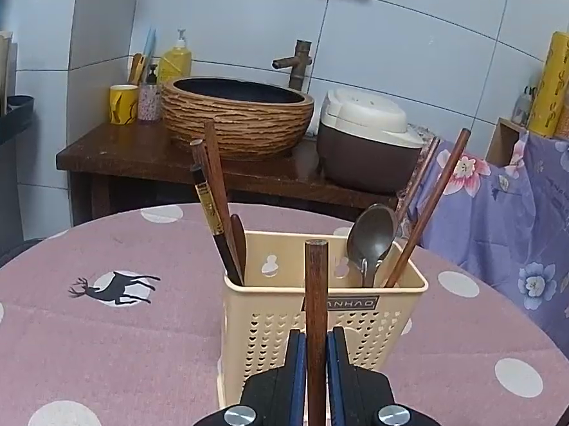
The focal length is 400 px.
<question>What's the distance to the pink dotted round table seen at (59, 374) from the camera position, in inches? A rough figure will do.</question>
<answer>That's 12 inches.</answer>
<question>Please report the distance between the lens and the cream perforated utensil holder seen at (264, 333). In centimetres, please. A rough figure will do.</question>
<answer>Estimated at 26 centimetres.</answer>
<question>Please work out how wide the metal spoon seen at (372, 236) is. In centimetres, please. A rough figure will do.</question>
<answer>About 3 centimetres, judging by the image.</answer>
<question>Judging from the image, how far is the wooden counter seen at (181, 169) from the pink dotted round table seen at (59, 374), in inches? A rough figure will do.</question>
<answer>Approximately 22 inches.</answer>
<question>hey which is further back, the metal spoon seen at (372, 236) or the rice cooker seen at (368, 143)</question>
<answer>The rice cooker is farther.</answer>
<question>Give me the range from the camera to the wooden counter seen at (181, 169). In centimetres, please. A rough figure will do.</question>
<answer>79 centimetres from the camera.</answer>
